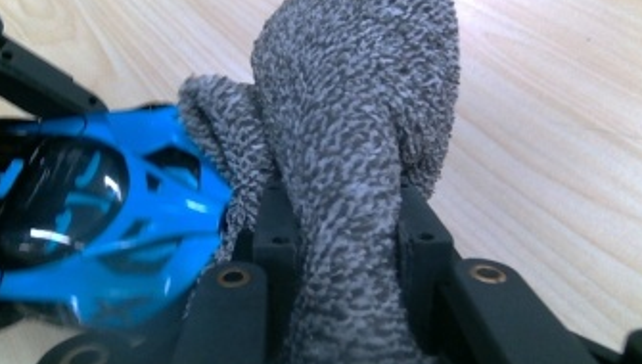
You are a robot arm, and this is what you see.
Query: I need to know if the speckled grey knitted cloth at pixel 353,148 is closer than 10 centimeters to the camera.
a: Yes
b: No
Result: a: Yes
Query: For this image, is the camera closer to the spot at 150,171 or not, when compared with the spot at 366,98?
a: No
b: Yes
Result: a: No
Query: Which one's further back, the spot at 449,188 or the spot at 150,175?
a: the spot at 150,175
b: the spot at 449,188
Result: b: the spot at 449,188
Query: Report the depth value at the spot at 261,261.
a: 4 centimeters
b: 2 centimeters
c: 7 centimeters
Result: c: 7 centimeters
Query: how far away is the spot at 29,41 from the camera in this shot
a: 48 centimeters
b: 25 centimeters
c: 13 centimeters
d: 7 centimeters
Result: b: 25 centimeters
Query: Depth to the spot at 171,46, please.
a: 13 centimeters
b: 24 centimeters
c: 7 centimeters
d: 46 centimeters
Result: b: 24 centimeters
